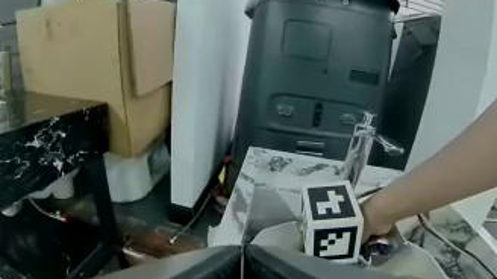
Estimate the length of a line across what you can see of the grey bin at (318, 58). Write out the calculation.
Physical size ~ 54.0 cm
Opposite edges: (244, 71), (385, 84)
Apparent size = sqrt((385 - 244)**2 + (84 - 71)**2) = 142 px
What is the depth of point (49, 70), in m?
0.61
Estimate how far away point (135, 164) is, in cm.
105.1
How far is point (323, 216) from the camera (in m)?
0.25
